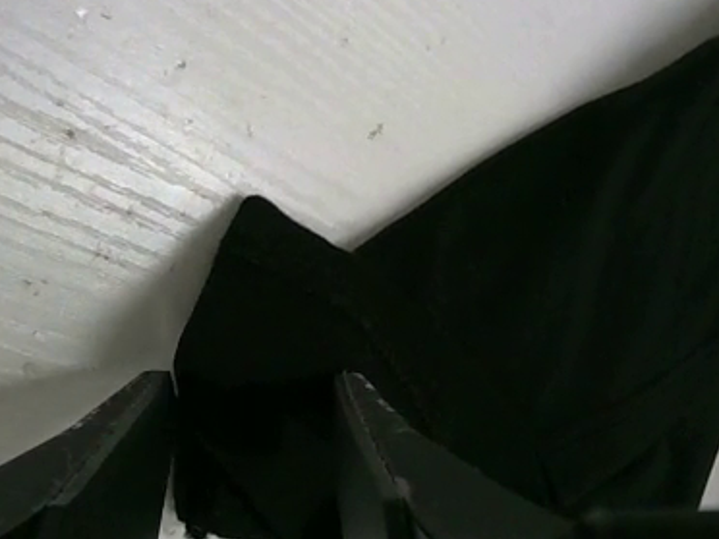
Find the clothes and give the pixel.
(x=596, y=277)
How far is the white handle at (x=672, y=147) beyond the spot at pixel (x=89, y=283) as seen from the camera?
No white handle in view, so I can't say.
